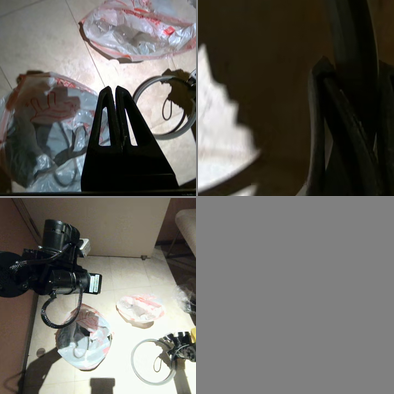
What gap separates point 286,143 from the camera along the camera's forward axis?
0.746 feet

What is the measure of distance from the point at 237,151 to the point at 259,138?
0.047ft

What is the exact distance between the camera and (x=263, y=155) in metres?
0.231

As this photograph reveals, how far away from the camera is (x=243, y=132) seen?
221mm

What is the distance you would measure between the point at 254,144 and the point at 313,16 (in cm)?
7.9

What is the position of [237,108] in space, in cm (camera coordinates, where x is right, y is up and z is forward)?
(-2.9, -0.5, 21.2)

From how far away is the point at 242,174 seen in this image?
237 millimetres

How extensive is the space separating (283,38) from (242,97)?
38 mm

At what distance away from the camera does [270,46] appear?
195mm

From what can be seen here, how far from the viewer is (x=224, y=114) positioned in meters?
0.214

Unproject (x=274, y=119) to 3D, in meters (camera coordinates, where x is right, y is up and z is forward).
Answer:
(-0.010, -0.011, 0.217)

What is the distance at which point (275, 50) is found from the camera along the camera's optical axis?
19.6 cm

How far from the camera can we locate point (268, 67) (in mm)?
201

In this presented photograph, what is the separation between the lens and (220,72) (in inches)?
7.89

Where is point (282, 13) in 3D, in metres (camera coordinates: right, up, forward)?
(-0.006, 0.038, 0.185)
